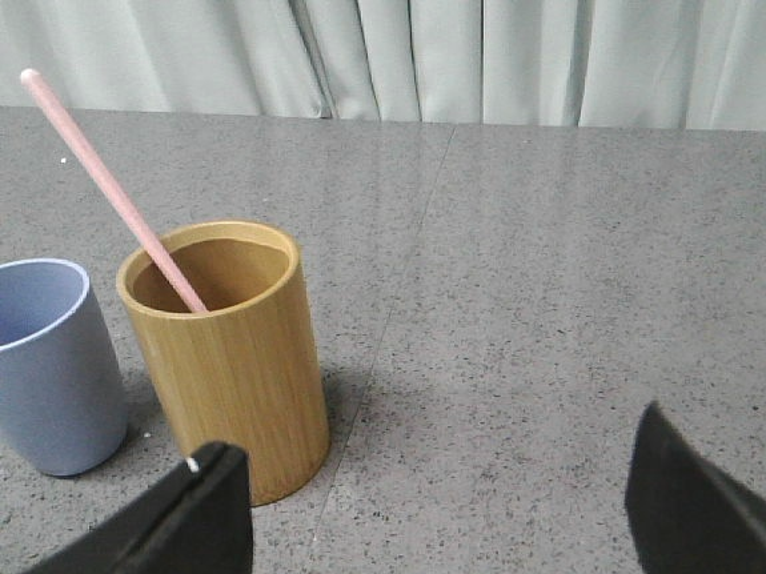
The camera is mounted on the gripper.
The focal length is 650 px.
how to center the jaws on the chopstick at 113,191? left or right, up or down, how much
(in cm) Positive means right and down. (-14.5, -1.3)
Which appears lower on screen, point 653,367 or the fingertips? the fingertips
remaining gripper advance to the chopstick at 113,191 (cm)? 20.2
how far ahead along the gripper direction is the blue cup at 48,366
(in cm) 18.8
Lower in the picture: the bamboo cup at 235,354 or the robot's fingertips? the robot's fingertips
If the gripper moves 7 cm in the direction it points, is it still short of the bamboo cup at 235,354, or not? yes
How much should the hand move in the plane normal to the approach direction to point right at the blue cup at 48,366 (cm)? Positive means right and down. (-18.4, 6.9)
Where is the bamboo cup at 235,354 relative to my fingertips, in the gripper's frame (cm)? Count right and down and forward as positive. (-8.8, 5.4, 17.0)
